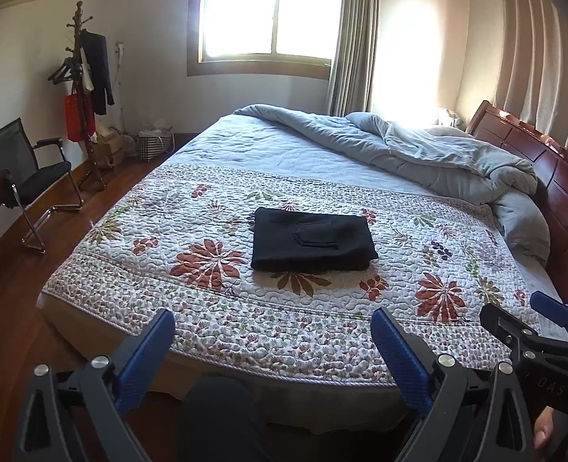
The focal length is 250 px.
Q1. how far away is the crumpled grey duvet seen at [432, 152] from the point at [309, 336]
If something is missing from the image, reply "skip".
A1. approximately 1.081 m

Q2. For this image, is the floral quilt seen at [194, 319] less than 0.18 m away from the camera? (Y/N)
If something is missing from the image, reply "skip".
A2. N

